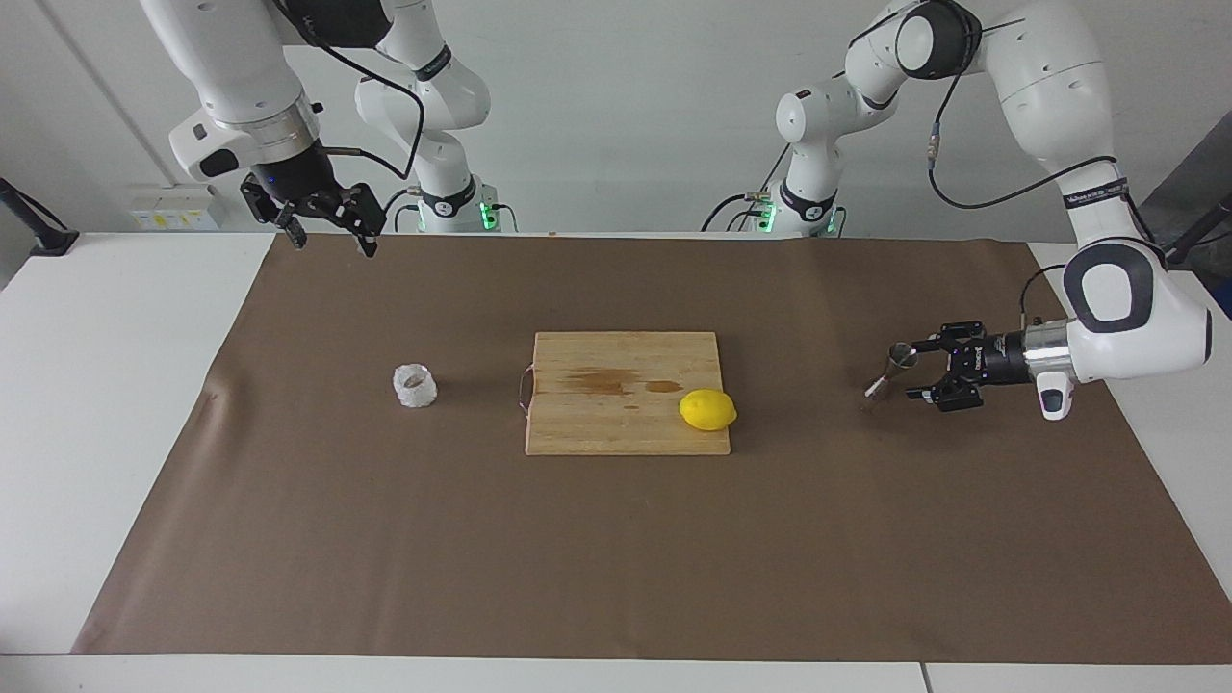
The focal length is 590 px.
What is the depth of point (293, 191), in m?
0.61
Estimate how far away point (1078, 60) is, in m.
0.70
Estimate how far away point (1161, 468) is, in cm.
95.9
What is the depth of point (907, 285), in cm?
117.3
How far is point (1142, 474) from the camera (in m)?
0.95
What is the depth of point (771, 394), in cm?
102.7
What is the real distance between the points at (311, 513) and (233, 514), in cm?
11.4
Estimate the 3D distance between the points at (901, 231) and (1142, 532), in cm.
140.0
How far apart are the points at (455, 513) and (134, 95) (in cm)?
161.0
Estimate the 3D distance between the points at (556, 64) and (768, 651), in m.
1.47
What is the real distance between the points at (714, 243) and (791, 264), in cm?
16.4
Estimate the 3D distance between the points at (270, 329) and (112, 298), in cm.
33.1
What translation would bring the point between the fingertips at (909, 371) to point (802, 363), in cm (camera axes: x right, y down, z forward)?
-13.1, -0.9, 12.6
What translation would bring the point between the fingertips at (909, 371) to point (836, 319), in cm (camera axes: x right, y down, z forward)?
-4.8, -9.1, 17.9
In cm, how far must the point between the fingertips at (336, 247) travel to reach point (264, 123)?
21.6
